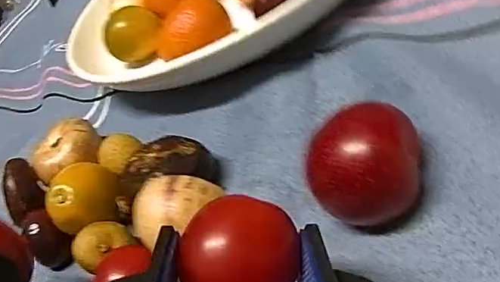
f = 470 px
If the red fruit near (x=363, y=158) is towed to the left on screen, is it being pulled toward the tan round fruit near (x=94, y=240)? Answer in JSON. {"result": "yes"}
Which thirds line would the red fruit near (x=363, y=158) have to cross the centre of the frame to reach: left or right? Answer in JSON. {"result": "left"}
If you numbered the tan round fruit near (x=94, y=240) and the large orange fruit near (x=200, y=17) from left to right, which would get number 1: the large orange fruit near (x=200, y=17) or the tan round fruit near (x=94, y=240)? Answer in JSON. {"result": "the tan round fruit"}
Which has less clearance from the photo's bottom edge, the red fruit near (x=363, y=158) or the tan round fruit near (x=94, y=240)? Answer in JSON. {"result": "the tan round fruit"}
First claim: the large orange fruit near (x=200, y=17) is nearer the camera than the red fruit near (x=363, y=158). Second claim: the red fruit near (x=363, y=158) is nearer the camera than the large orange fruit near (x=200, y=17). Which is true, the second claim or the first claim? Answer in JSON. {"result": "the second claim"}
